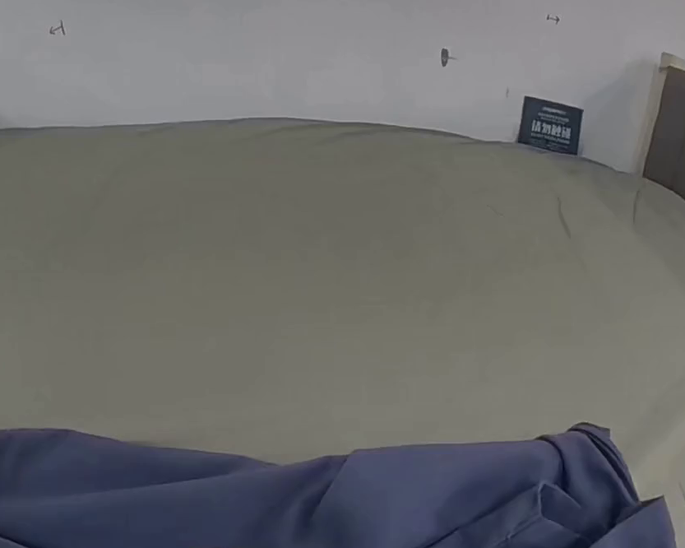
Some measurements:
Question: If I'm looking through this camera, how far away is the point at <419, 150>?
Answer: Maybe 0.920 m.

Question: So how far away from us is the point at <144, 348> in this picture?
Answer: It's about 0.348 m away.

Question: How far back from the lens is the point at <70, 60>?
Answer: About 1.030 m.

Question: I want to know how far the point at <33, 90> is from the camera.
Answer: Approximately 1.056 m.

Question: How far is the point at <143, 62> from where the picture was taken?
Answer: Roughly 1.058 m.

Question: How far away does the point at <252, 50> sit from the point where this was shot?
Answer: Approximately 1.064 m.

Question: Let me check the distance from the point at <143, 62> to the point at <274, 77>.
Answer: About 0.336 m.

